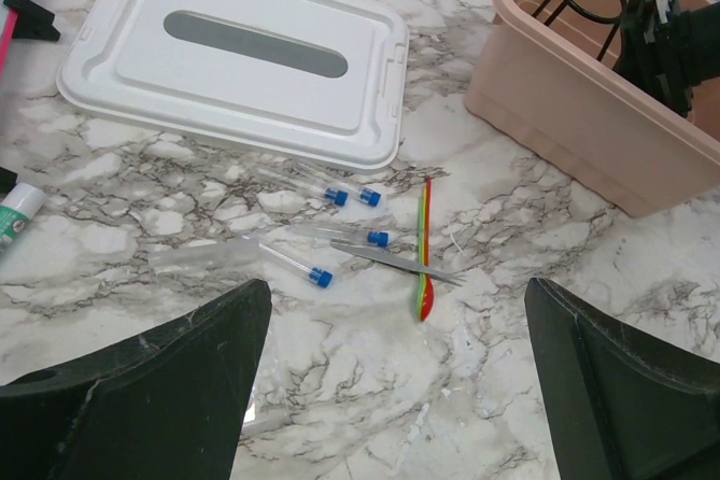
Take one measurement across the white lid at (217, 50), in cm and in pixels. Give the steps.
True size ≈ 29.0 cm
Opposite edges: (85, 22), (402, 90)
Size in the image = √((402 − 85)² + (90 − 22)²) = 324 px
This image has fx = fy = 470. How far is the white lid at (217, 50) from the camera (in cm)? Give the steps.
Distance = focal length × true size / size in the image = 470 × 29.0 / 324 = 42.1 cm
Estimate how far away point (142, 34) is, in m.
0.416
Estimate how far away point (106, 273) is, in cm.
34.1
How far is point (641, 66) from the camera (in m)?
0.381
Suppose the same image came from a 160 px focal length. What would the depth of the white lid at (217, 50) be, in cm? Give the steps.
Distance = focal length × true size / size in the image = 160 × 29.0 / 324 = 14.3 cm
